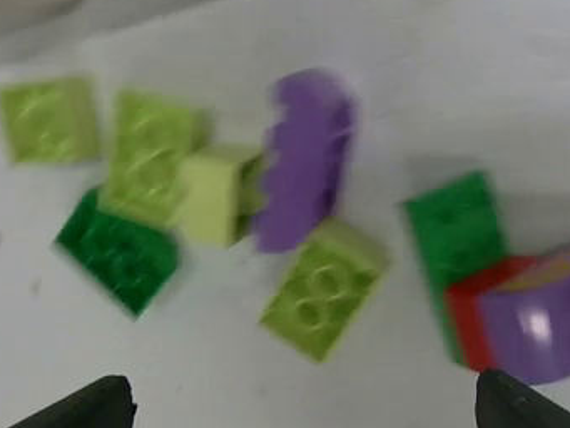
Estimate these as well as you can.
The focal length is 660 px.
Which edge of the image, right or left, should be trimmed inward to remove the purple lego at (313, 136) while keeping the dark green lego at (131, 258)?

right

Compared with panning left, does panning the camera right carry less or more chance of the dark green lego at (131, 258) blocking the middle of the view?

less

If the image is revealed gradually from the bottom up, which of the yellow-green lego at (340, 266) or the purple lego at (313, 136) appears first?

the yellow-green lego

